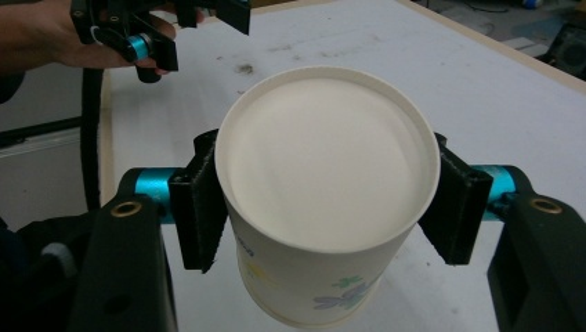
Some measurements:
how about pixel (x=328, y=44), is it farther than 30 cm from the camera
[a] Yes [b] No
a

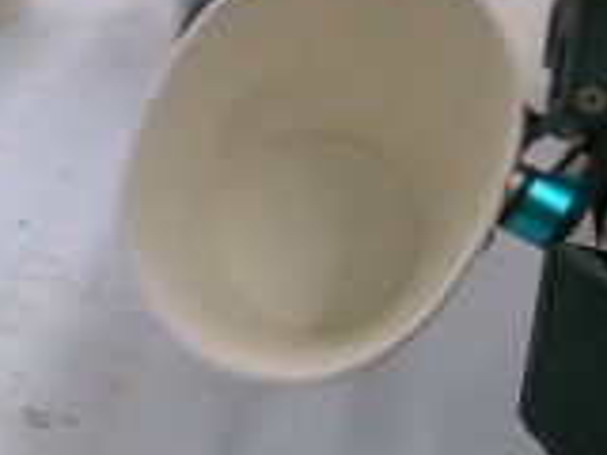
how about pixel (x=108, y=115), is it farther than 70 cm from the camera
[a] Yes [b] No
b

